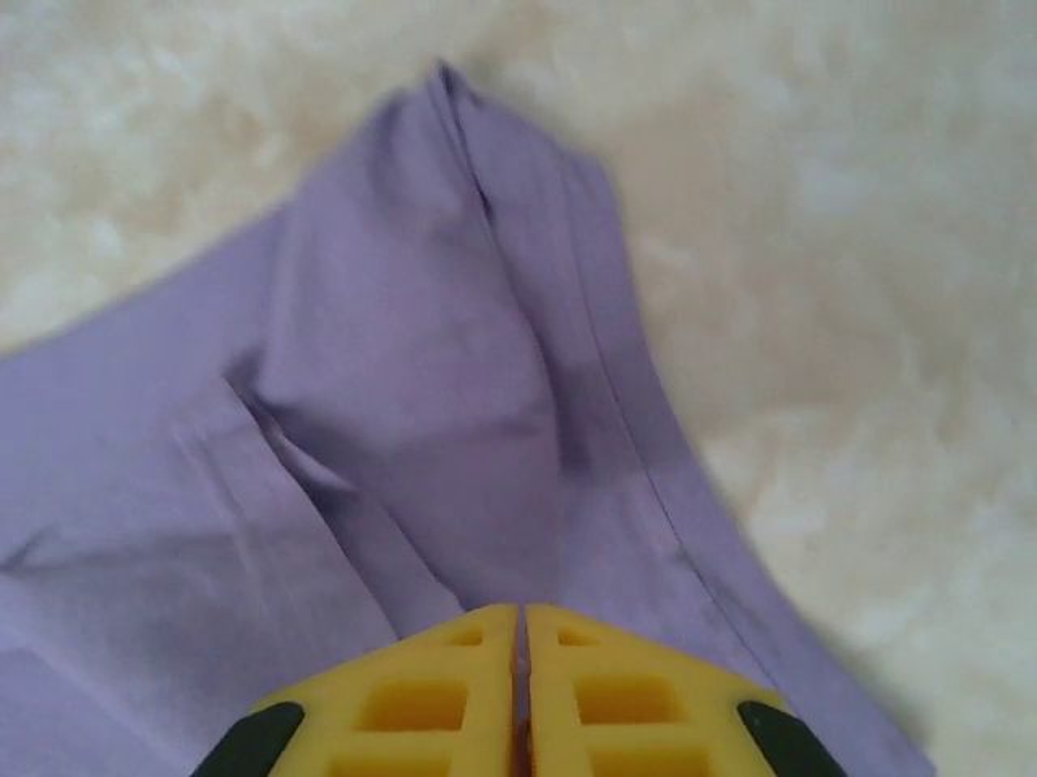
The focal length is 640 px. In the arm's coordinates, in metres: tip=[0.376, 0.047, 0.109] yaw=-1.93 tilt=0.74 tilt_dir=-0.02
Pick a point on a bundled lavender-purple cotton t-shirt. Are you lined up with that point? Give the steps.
Bundled lavender-purple cotton t-shirt: at (386, 420)
Spot straight below the gripper: (615, 594)
Gap right in the image ~ -0.073 m
Gap up in the image ~ 0.055 m
Image right, in the arm's axes = (cos(yaw), sin(yaw)) = (cos(-1.93), sin(-1.93)) = (-0.352, -0.936)
Image up, in the arm's axes = (-sin(yaw), cos(yaw)) = (0.936, -0.352)
Move = gap right * image right + gap up * image up = -0.073 * (-0.352, -0.936) + 0.055 * (0.936, -0.352) = (0.077, 0.049) m
New position = tip + move = (0.376, 0.047) + (0.077, 0.049) = (0.453, 0.096) m
Length of the move = sqrt(0.077**2 + 0.049**2) = 0.091 m
Lined up (within 0.02 m)? 0.091 >= 0.02, so no
